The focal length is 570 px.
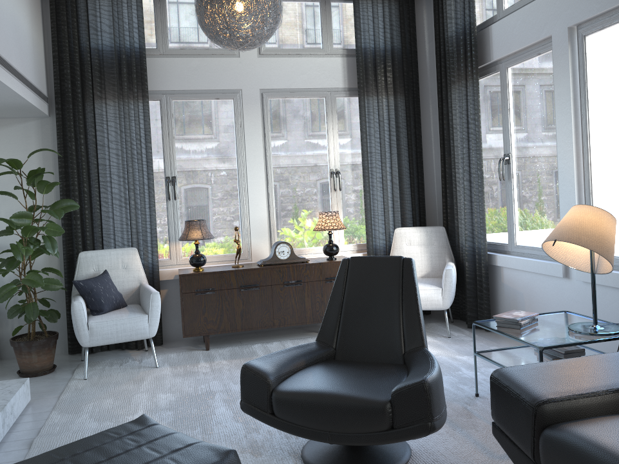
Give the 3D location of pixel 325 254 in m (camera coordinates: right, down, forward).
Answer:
(0.13, 0.18, 4.68)

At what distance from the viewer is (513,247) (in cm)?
431

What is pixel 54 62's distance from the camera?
171 inches

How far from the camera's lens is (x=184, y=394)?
341 cm

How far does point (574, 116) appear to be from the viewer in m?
3.54

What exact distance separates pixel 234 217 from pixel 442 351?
2.03 metres

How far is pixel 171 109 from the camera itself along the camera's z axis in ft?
15.4

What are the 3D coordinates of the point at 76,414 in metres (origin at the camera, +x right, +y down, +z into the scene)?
(-1.29, 1.01, 3.19)

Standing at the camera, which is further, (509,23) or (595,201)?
(509,23)

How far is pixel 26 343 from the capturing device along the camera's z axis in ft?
12.8

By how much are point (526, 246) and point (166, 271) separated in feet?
9.19

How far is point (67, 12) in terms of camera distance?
4.37 metres

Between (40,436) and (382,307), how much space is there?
1827 mm

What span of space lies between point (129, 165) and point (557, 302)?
10.8ft

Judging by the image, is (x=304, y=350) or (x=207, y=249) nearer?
(x=304, y=350)

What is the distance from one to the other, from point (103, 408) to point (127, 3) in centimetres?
308

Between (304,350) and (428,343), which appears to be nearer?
(304,350)

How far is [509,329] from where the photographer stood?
2918 millimetres

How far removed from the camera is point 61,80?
4.39 m

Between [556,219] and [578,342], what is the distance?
4.78 feet

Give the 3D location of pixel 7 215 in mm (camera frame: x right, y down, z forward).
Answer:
(-2367, -126, 4437)

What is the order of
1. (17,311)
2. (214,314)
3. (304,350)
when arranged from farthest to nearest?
(214,314) → (17,311) → (304,350)

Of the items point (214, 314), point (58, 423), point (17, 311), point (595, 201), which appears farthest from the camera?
point (214, 314)
